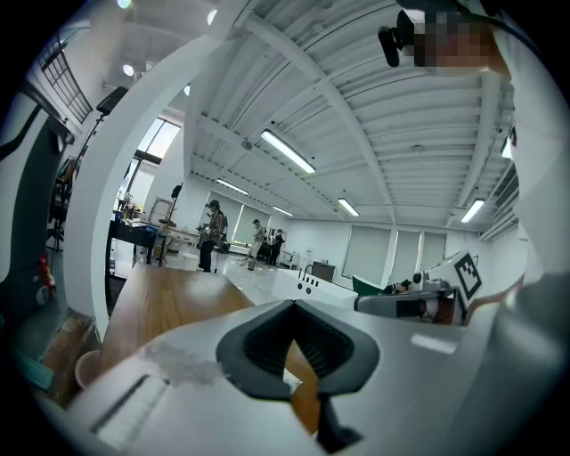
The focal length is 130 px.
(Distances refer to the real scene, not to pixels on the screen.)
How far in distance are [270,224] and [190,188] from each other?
3576mm

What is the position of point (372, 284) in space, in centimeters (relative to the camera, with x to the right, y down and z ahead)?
(259.7, 165.1, 364.9)

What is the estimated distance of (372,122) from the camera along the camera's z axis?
1343 mm

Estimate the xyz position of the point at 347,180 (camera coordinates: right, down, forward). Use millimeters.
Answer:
(1354, -1187, 2862)

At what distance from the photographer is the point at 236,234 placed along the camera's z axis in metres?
4.96

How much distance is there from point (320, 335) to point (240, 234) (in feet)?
17.41

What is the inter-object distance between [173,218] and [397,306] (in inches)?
244.85

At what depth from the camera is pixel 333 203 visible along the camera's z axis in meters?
4.26

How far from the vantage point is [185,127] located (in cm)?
185.0

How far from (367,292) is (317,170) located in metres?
3.75

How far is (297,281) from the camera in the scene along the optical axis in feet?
7.65

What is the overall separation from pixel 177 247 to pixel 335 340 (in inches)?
193.69

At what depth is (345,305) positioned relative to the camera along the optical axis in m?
1.81

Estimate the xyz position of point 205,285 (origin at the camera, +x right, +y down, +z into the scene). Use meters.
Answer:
(-0.472, 0.304, 0.658)

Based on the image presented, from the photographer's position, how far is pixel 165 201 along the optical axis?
4.01 meters

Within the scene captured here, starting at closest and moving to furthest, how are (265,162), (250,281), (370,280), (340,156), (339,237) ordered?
(340,156), (265,162), (250,281), (370,280), (339,237)

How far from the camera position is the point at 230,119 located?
6.216ft

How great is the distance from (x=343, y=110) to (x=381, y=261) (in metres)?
4.40

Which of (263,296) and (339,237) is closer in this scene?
(263,296)

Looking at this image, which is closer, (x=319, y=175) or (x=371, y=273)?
(x=319, y=175)

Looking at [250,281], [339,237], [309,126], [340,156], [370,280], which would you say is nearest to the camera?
[309,126]

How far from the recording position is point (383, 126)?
1336mm

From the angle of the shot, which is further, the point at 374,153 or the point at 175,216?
the point at 175,216
